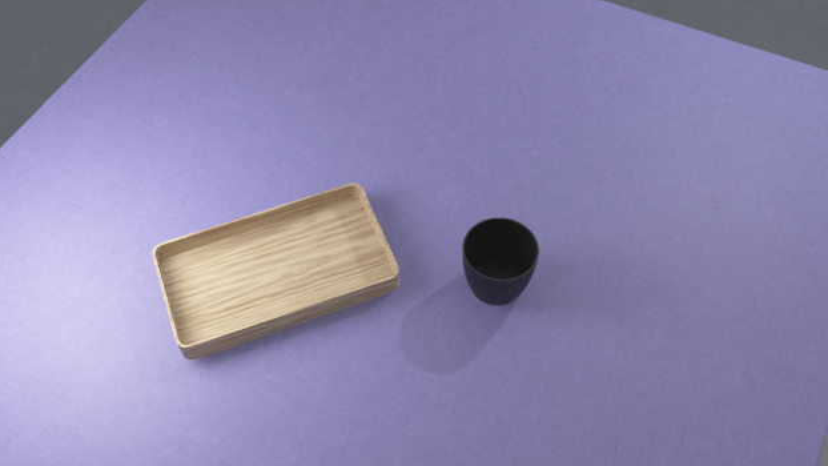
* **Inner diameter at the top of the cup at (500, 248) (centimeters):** 8 centimetres
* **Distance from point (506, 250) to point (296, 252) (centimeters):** 26 centimetres
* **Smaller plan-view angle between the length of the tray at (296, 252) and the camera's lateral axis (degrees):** 22 deg
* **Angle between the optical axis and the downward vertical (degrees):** 35 deg
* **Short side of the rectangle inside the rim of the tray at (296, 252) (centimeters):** 15 centimetres
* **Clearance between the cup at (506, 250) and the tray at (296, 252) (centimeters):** 8 centimetres
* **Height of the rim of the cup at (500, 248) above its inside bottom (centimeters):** 7 centimetres
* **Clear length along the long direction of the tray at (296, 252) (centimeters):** 27 centimetres
